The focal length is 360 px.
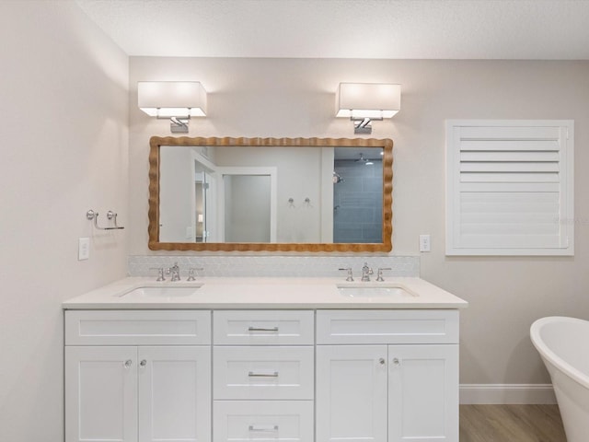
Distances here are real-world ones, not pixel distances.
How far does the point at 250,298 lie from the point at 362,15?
1616 millimetres

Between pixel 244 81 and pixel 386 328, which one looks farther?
pixel 244 81

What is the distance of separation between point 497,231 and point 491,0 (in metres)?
1.39

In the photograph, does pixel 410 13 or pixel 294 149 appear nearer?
pixel 410 13

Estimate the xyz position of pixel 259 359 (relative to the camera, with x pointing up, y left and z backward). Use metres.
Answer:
(-0.68, 0.17, -1.80)

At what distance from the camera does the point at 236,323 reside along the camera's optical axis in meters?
1.81

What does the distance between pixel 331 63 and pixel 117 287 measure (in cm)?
198

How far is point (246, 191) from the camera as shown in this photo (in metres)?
2.45

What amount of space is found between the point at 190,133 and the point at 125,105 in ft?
1.49

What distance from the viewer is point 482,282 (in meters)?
2.50

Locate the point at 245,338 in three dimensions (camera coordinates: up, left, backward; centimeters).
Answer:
(-58, 24, -180)

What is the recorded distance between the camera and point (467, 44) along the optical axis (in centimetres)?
228

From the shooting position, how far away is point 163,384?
5.86 feet

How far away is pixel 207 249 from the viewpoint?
8.11 ft

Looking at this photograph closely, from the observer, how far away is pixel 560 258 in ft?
8.18

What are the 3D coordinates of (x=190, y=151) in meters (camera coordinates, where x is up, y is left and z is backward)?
(0.47, 0.71, -2.49)

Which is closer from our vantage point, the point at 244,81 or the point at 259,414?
the point at 259,414

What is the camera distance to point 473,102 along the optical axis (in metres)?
2.49

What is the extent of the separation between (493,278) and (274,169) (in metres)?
1.67

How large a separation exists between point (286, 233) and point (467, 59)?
1715 mm

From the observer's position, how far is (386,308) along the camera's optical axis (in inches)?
71.4
